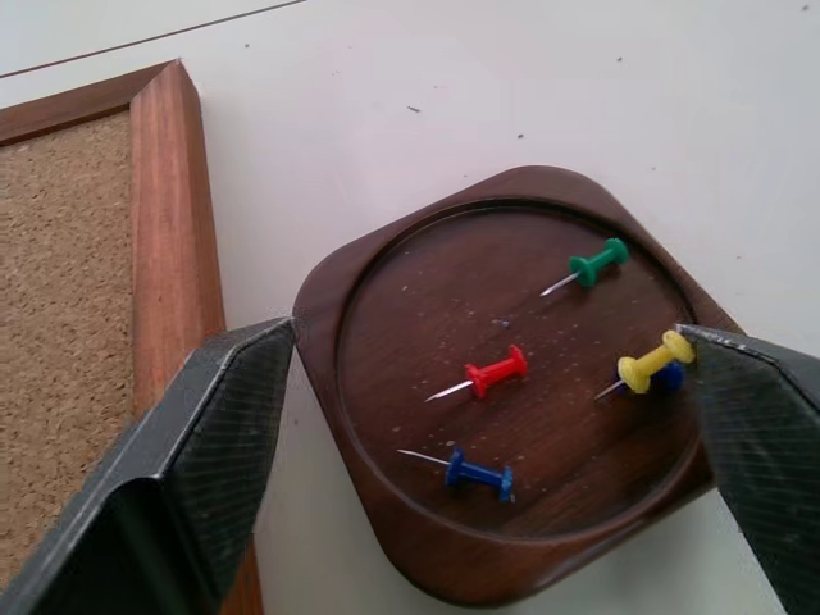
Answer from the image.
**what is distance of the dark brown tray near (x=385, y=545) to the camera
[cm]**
About 10.2 cm from the camera.

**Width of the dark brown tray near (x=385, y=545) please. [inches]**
About 3.9 in.

